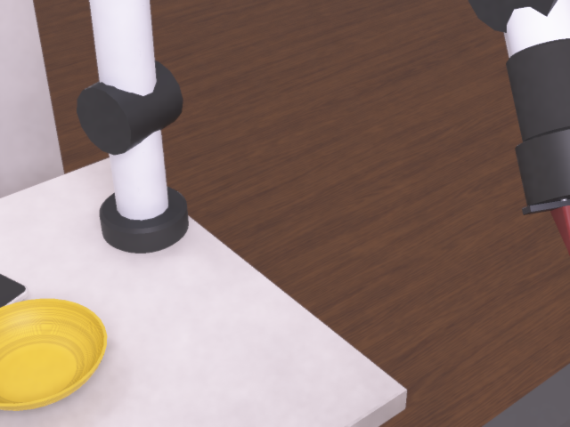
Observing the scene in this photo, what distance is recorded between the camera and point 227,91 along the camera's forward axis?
131.10 inches

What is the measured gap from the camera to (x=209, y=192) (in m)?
2.760

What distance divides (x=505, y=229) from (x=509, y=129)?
0.608 meters

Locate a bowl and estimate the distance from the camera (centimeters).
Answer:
(46, 351), 88.2 centimeters

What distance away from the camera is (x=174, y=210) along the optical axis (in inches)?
40.54

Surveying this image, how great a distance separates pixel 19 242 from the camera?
3.414 ft

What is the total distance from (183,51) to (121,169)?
273.2 cm

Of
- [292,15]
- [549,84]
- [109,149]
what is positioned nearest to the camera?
[549,84]

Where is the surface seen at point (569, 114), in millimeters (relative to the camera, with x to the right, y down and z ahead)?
(232, -81, 722)

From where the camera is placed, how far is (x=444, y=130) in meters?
3.065

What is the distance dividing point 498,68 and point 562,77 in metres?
2.835

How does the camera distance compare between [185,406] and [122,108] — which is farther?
[122,108]

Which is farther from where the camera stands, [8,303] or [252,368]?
[8,303]

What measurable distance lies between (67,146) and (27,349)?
2.204m

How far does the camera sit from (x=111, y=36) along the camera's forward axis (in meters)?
0.886

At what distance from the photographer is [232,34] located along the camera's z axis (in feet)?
12.360

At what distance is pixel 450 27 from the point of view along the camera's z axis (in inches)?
149.68

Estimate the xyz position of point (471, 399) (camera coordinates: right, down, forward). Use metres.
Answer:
(0.427, 0.427, 2.033)
